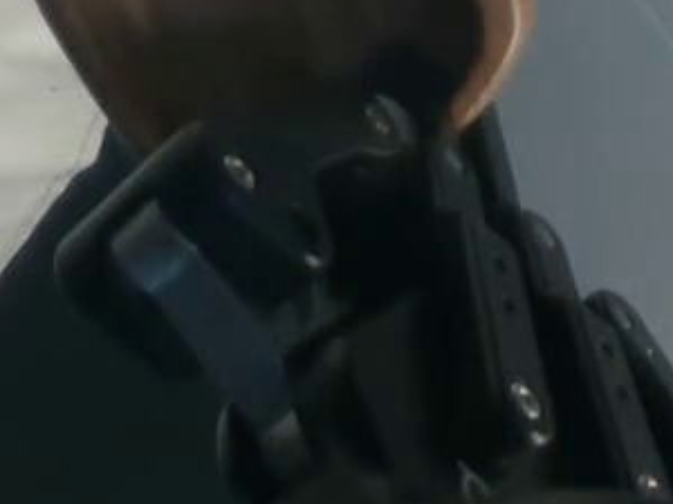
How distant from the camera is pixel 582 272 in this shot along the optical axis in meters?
1.398

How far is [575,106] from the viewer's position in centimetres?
134.4

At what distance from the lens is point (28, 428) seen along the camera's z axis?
1.262m

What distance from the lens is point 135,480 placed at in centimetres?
132.4

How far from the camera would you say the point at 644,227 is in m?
1.332

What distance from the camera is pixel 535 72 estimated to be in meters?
1.366

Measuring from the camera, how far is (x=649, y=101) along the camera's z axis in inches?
50.67

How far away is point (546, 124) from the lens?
1.373m

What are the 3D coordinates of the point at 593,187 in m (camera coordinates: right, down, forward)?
(0.250, -0.063, 1.357)

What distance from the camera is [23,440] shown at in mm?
1255
